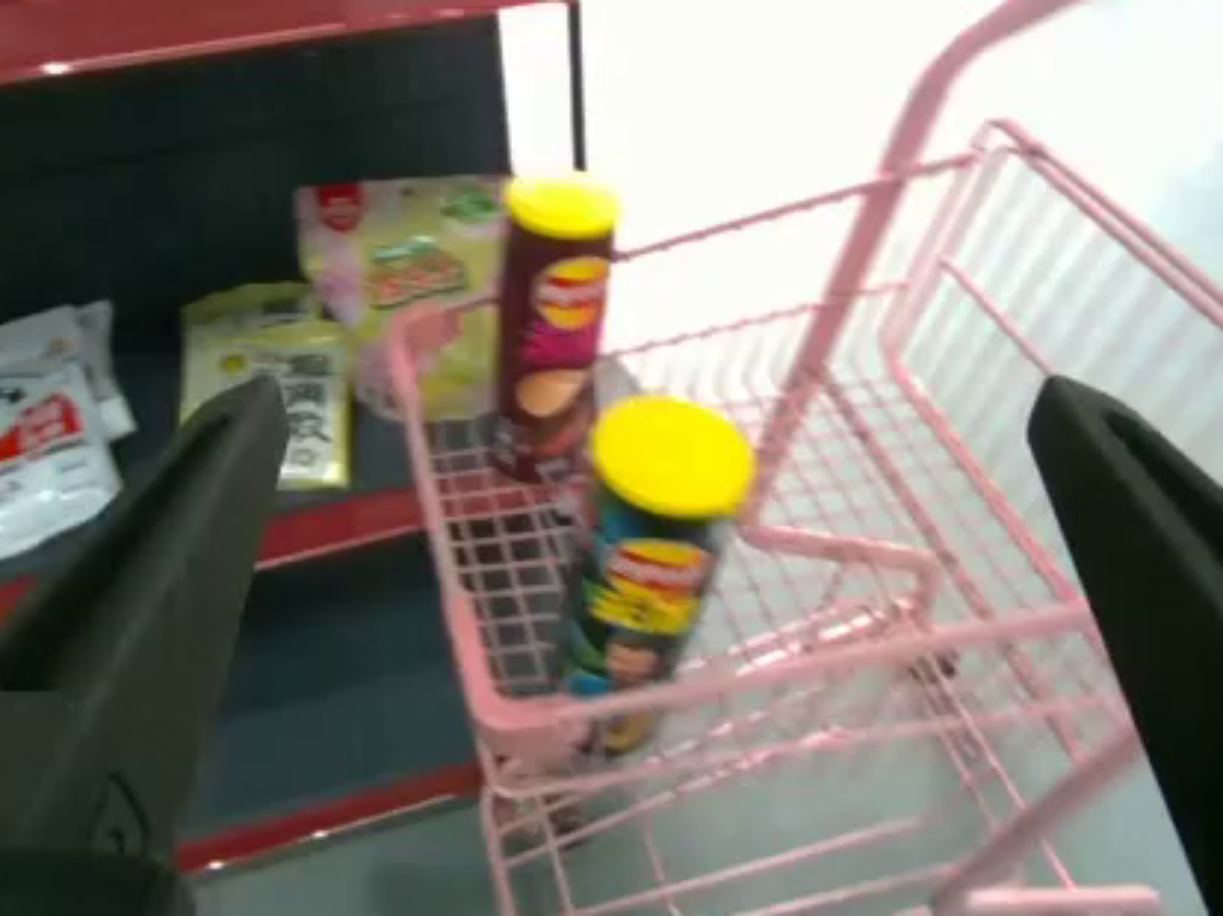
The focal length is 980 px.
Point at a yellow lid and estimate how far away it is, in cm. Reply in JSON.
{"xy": [672, 447], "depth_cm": 39.2}
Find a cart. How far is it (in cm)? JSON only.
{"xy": [840, 828], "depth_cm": 106.1}
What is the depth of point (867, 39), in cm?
250.2
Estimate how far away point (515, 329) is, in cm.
56.9
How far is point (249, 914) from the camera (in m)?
1.00
